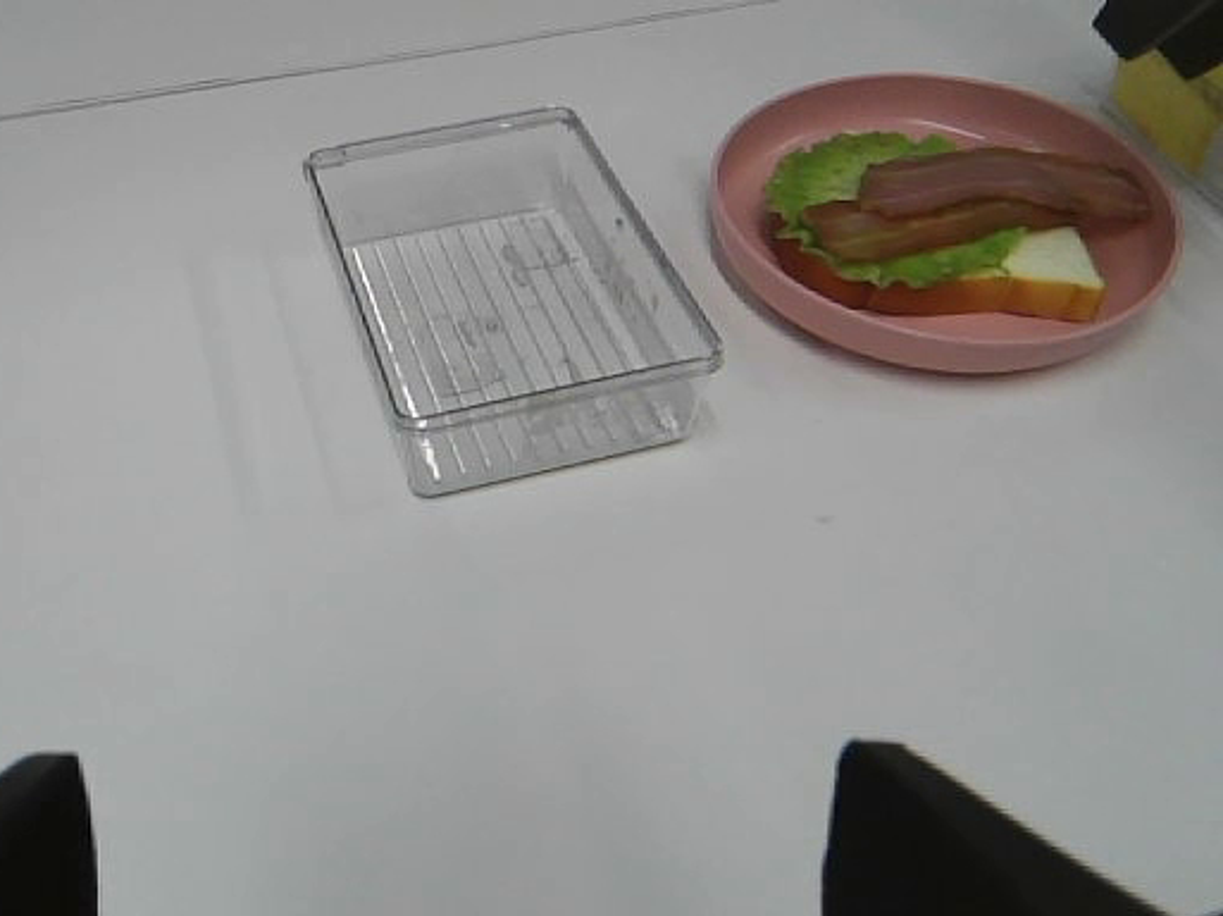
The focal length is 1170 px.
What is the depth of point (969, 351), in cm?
49.1
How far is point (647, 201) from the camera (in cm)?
60.2
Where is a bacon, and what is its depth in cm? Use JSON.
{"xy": [919, 184], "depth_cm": 52.6}
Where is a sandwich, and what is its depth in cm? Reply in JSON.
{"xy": [897, 225], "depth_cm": 52.7}
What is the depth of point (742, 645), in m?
0.425
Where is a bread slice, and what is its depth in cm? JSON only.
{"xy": [1045, 280], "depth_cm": 51.6}
